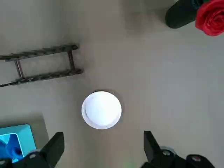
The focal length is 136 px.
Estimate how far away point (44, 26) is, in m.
0.57
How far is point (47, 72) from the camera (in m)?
0.61
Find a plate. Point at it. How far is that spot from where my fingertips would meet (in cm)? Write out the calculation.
Where the fingertips would meet: at (105, 131), depth ≈ 15.6 cm
Plate: at (101, 109), depth ≈ 64.5 cm
Forward = object depth - fingertip depth = 64.5 - 15.6 = 48.9 cm
Right of the fingertips ≈ -4.3 cm
Down from the fingertips ≈ 6.3 cm
Total distance = sqrt(forward^2 + right^2 + down^2) = sqrt(48.9^2 + (-4.3)^2 + 6.3^2) = 49.5 cm
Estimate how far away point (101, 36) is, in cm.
58.9
